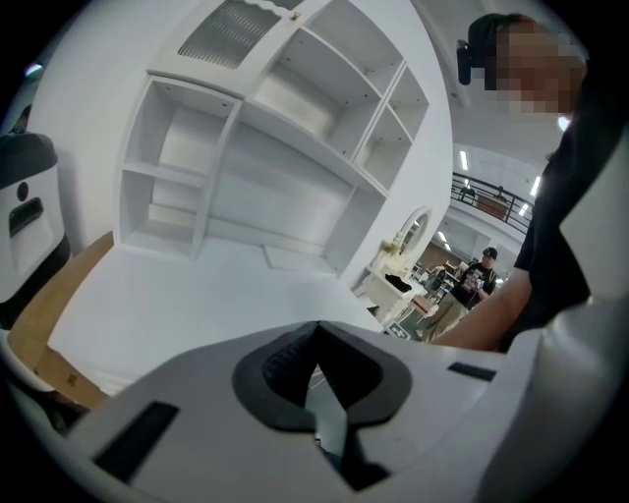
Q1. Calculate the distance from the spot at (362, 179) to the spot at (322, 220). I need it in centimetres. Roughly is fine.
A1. 33

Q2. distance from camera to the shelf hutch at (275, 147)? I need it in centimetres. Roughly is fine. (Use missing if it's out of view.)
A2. 55

